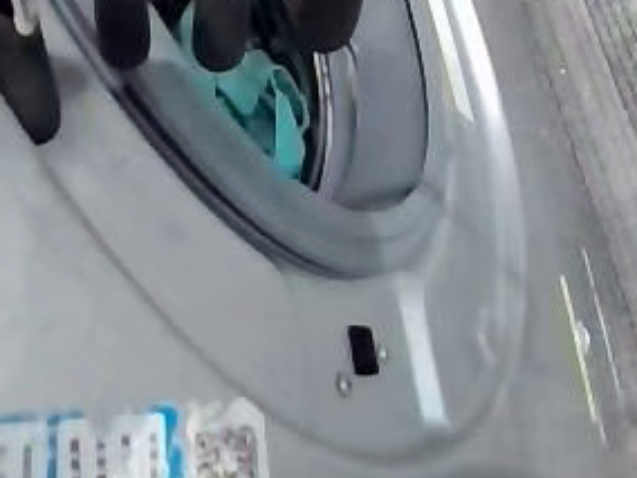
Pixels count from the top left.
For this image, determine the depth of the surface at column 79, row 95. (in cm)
roughly 20.0 cm
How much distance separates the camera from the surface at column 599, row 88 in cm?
roughly 69.5 cm
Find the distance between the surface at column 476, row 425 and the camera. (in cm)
roughly 34.4 cm
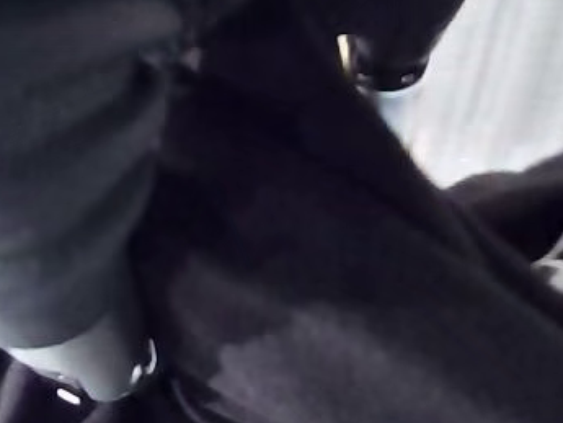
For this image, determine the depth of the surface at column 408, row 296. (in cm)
roughly 7.5 cm
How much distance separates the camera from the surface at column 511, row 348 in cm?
roughly 7.6 cm
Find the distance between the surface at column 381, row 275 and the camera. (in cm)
roughly 7.5 cm
